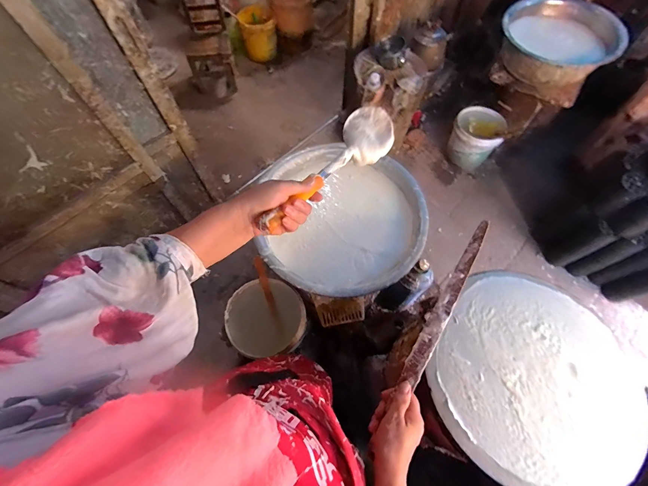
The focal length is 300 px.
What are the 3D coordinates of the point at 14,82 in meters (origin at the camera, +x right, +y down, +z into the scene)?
(-0.769, -0.400, 0.733)

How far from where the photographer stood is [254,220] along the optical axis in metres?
0.40

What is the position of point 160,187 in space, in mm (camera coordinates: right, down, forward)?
(-671, -226, 1209)

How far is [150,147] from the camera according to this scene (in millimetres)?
1152

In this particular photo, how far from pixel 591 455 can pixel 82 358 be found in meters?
0.71

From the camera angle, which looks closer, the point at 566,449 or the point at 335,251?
the point at 566,449

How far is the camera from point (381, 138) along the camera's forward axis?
0.59 m

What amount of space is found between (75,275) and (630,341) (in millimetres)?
2030

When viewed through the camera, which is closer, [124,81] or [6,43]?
[6,43]

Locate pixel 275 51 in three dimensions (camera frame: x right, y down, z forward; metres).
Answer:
(-0.364, -1.429, 2.200)

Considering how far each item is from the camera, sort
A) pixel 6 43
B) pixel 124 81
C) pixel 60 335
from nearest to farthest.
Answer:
pixel 60 335 → pixel 6 43 → pixel 124 81

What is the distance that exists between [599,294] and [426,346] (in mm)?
1519

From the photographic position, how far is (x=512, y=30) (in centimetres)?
137.5

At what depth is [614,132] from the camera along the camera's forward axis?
1375 millimetres

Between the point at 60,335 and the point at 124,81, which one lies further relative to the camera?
the point at 124,81

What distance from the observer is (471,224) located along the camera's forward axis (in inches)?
62.38

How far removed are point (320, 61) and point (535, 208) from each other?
5.928ft

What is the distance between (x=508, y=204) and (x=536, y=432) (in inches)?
57.32

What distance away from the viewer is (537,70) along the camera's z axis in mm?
1335

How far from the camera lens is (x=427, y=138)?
1.88m

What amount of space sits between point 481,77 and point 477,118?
1.991 feet

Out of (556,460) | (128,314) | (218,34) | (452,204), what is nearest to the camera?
(128,314)

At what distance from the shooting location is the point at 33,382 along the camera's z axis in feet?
0.68
